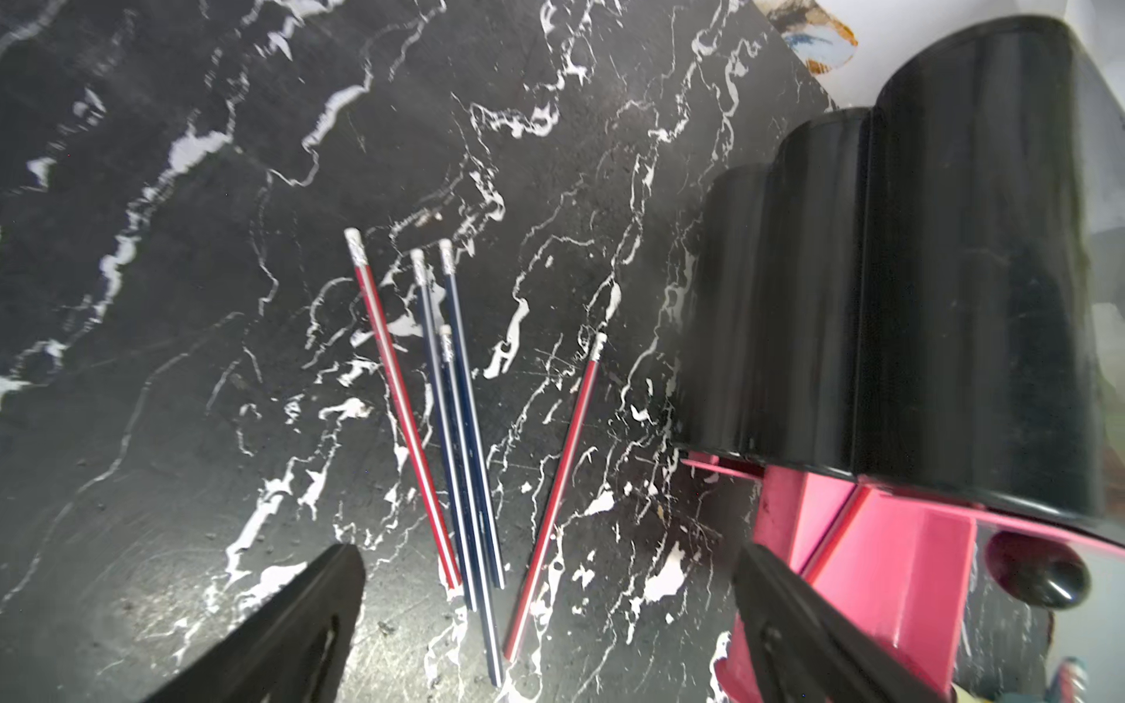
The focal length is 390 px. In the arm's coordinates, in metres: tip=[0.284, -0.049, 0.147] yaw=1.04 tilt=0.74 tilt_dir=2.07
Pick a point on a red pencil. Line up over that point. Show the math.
Red pencil: pixel (365, 279)
Where the gripper would land: (446, 477)
Gap right in the image ≈ -0.046 m
Gap up in the image ≈ 0.098 m
Image right, in the arm's axes = (cos(yaw), sin(yaw)) = (cos(1.04), sin(1.04)) = (0.506, 0.862)
Image up, in the arm's axes = (-sin(yaw), cos(yaw)) = (-0.862, 0.506)
Move = gap right · image right + gap up · image up = -0.046 · (0.506, 0.862) + 0.098 · (-0.862, 0.506) = (-0.108, 0.010) m
New position = tip + move = (0.284, -0.049) + (-0.108, 0.010) = (0.176, -0.039) m
Length of the move = √((-0.108)² + 0.010²) = 0.108 m
Lined up to begin with (within 0.02 m)? 0.108 ≥ 0.02, so no
